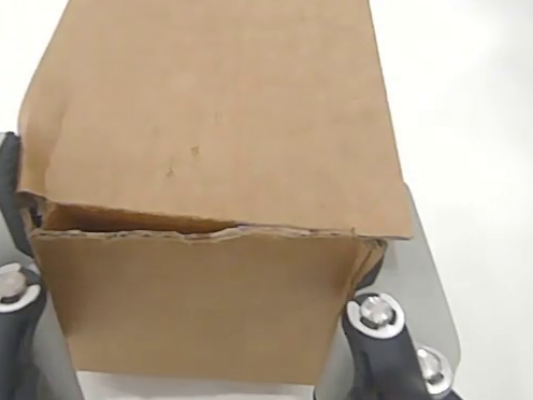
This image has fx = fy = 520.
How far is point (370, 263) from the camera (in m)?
0.10
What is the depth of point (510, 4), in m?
0.28
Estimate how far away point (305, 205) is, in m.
0.10
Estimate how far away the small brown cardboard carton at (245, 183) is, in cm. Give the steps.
Actual span ≈ 7.7 cm
Endpoints: (21, 171), (405, 193)
Span in pixels = √((405 - 21)² + (193 - 171)²) = 385 px
Depth = focal length · actual span / span in pixels = 520 · 7.7 / 385 = 10.4 cm
